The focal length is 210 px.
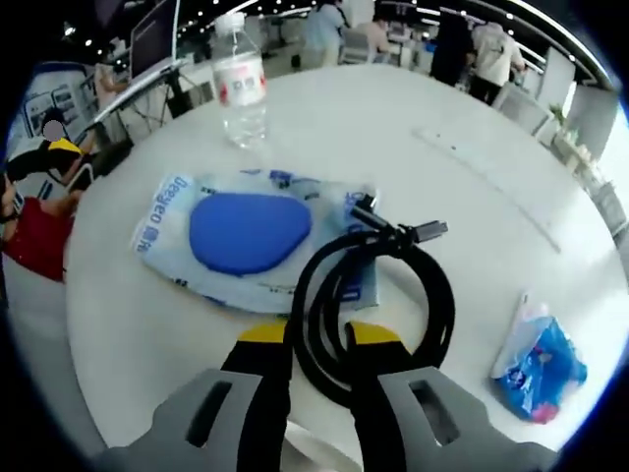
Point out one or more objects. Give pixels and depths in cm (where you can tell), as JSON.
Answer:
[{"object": "water bottle", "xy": [240, 94]}, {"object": "black cable coil", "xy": [379, 296]}, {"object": "small blue packet", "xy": [542, 364]}, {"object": "round white table", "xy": [334, 138], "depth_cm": 24.4}]

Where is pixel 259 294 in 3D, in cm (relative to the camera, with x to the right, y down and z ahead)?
(-3.7, 4.0, 12.6)

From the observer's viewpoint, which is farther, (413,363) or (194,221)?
(194,221)

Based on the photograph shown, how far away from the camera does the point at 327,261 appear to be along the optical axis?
0.14 m

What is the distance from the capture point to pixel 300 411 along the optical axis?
0.289 feet

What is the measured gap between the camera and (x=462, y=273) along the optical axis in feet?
0.44

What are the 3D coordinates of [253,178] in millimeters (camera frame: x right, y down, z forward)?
(-63, -52, 191)

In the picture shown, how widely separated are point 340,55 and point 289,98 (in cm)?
267.4

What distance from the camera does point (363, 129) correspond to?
25.8 centimetres

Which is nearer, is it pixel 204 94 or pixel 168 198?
pixel 168 198

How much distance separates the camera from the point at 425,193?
0.609 ft

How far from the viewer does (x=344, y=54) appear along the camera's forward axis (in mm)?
1972

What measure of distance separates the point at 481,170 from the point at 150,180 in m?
0.46

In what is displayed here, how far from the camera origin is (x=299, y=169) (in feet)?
0.68

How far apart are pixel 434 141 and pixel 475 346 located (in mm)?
267

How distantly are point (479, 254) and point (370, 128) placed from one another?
215mm

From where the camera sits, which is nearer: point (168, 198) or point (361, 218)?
point (361, 218)

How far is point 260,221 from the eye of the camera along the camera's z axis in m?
0.15
